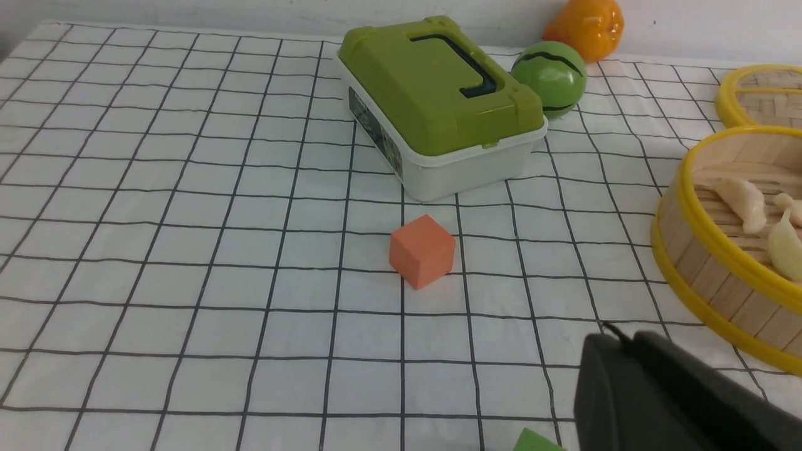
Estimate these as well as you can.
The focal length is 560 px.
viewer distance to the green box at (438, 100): 44.7 centimeters
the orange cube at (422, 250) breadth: 5.0 centimeters
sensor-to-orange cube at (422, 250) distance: 41.0 centimeters
